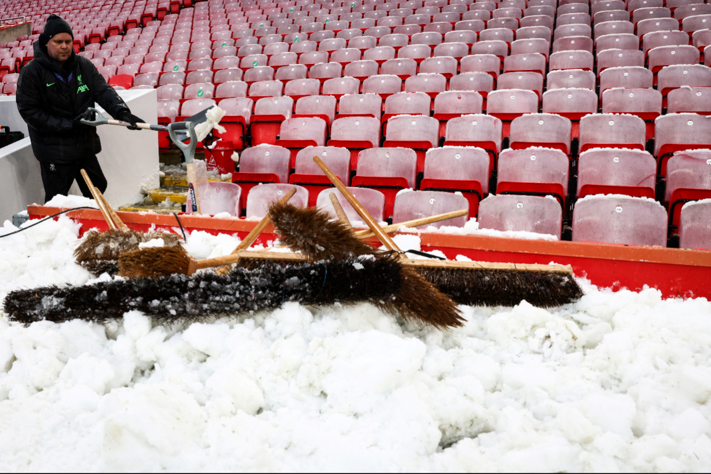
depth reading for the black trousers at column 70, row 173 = 11.8 feet
